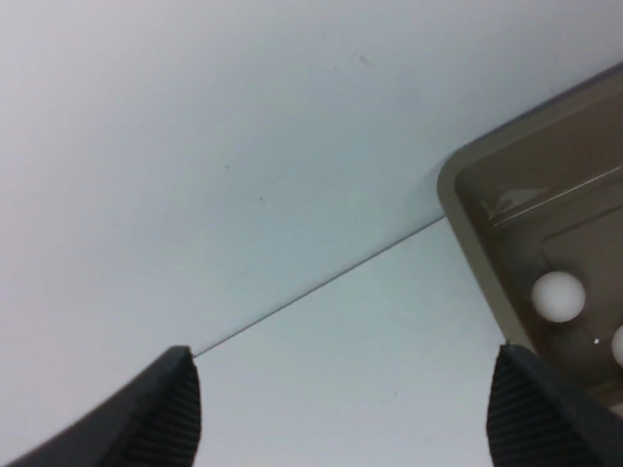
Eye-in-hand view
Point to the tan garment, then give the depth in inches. I don't see the tan garment anywhere in the frame.
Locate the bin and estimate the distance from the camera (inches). (474, 259), 17.2 inches
